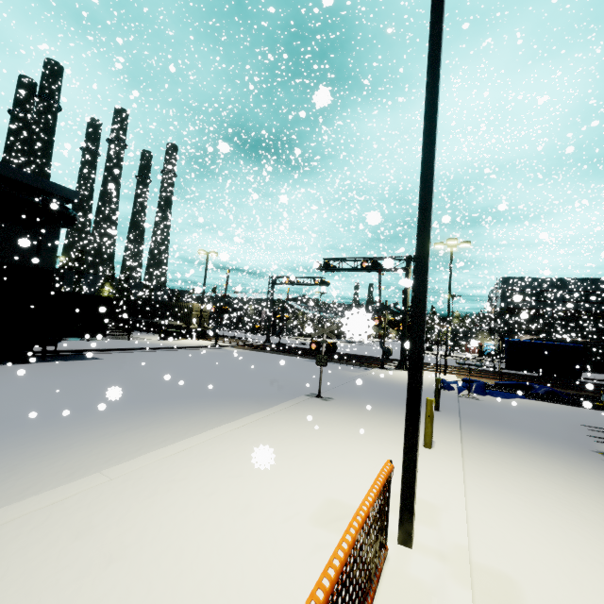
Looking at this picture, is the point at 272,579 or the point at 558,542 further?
the point at 558,542

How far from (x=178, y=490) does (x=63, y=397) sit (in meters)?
7.55

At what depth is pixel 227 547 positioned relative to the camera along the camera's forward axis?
357 cm

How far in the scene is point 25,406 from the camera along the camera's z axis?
8516 mm

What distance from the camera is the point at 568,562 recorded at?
4.04m

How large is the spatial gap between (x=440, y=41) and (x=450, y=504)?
7.09 m

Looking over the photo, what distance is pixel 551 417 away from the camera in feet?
40.7

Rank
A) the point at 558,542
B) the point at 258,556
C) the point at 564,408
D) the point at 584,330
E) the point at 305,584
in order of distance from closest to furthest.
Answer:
the point at 305,584
the point at 258,556
the point at 558,542
the point at 564,408
the point at 584,330

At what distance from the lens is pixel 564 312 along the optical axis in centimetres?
5178

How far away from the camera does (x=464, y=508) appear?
486 centimetres

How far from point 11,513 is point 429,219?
21.6ft

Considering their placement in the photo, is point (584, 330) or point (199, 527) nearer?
point (199, 527)

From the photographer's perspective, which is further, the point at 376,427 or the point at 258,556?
the point at 376,427

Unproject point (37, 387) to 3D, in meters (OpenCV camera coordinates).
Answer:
(-9.20, 2.97, 10.49)

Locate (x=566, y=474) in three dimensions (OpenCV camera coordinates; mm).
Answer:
(6074, 3952, 6930)

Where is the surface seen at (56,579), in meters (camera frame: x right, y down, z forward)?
(-2.40, 2.71, 2.95)

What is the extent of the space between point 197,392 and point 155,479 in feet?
23.6

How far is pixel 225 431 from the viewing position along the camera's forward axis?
7156 millimetres

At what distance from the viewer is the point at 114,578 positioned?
9.88 feet

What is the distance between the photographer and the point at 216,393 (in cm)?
1193

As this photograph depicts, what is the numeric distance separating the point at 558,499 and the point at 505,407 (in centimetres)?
906

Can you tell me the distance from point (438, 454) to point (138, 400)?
358 inches

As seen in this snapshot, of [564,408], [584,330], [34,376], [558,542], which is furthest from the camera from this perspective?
[584,330]
